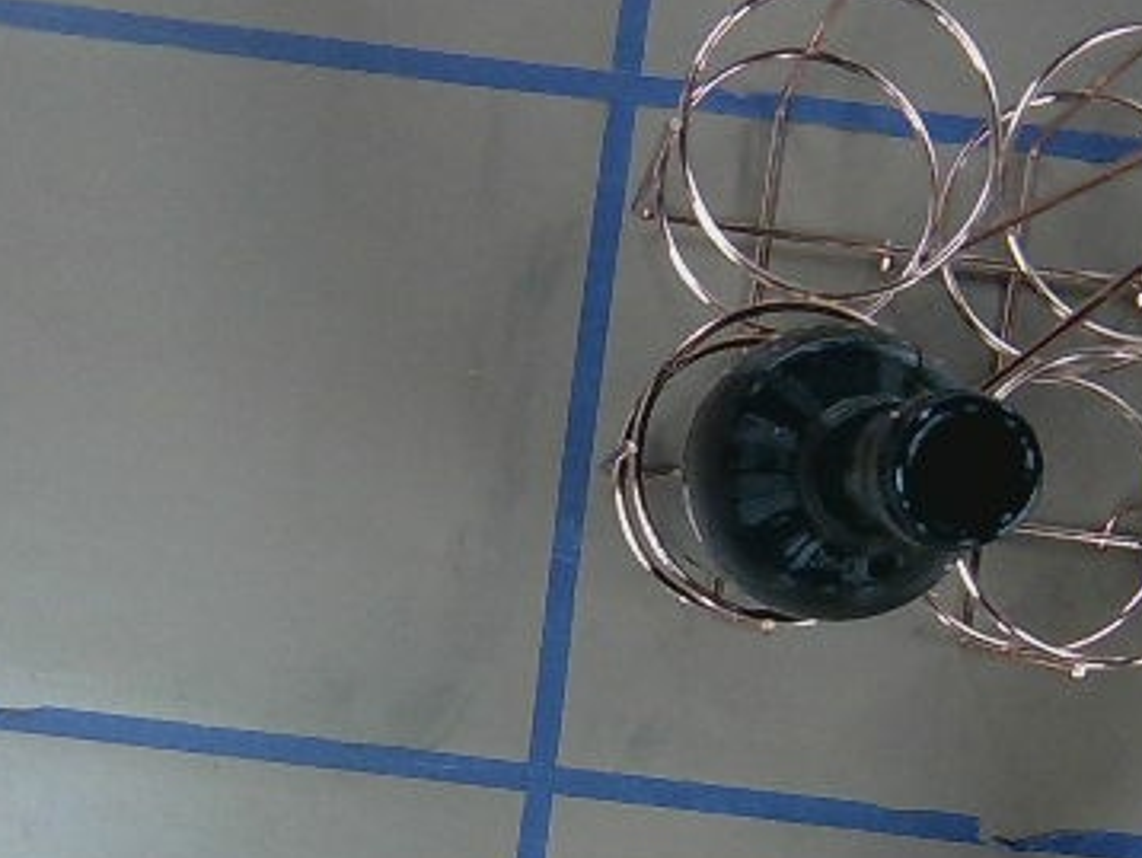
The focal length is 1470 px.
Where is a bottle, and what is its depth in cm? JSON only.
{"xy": [843, 470], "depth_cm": 30.8}
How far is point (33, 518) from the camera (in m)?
0.506
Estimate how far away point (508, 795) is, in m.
0.512
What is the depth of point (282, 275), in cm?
50.5
